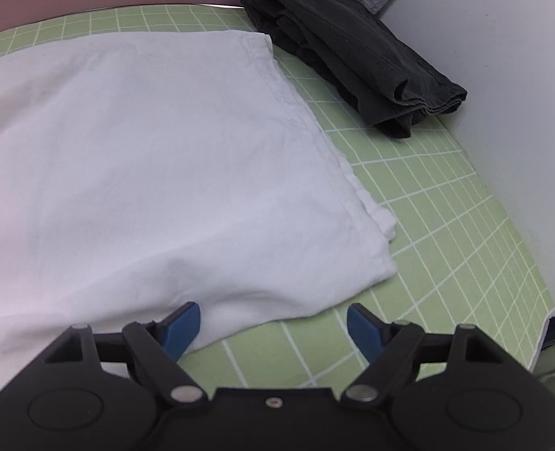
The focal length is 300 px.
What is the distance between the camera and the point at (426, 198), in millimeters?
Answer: 310 millimeters
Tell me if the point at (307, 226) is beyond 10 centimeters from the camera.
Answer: yep
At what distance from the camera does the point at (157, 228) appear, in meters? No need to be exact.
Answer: 0.18 meters
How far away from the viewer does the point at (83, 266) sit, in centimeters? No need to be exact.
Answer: 15 centimeters
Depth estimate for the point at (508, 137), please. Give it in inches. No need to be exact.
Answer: 14 inches
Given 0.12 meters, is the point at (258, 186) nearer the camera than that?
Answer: nope
